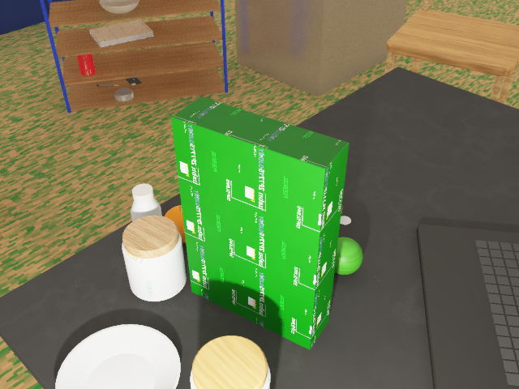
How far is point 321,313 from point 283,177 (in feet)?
0.75

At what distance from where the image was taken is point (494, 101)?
50.03 inches

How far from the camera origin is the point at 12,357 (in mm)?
1497

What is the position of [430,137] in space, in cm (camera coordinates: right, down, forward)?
(35.5, -11.9, 115.4)

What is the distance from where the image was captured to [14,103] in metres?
2.59

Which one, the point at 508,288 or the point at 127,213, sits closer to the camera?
the point at 508,288

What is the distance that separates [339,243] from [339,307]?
0.09 m

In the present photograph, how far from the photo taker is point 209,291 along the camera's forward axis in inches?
31.39

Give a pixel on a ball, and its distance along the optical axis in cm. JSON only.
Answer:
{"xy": [348, 256], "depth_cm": 81.5}

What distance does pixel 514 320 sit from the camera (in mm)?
765

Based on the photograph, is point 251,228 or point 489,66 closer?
point 251,228

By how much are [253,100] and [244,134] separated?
2.03 meters

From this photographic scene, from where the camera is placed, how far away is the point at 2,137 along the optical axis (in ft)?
7.75

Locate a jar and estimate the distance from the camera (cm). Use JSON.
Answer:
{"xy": [154, 258], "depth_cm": 75.8}

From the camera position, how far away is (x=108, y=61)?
103.06 inches

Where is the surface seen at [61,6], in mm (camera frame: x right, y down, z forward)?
(-874, -827, 2449)

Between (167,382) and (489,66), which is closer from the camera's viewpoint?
(167,382)

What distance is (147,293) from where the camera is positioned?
0.79m

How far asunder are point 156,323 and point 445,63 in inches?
59.44
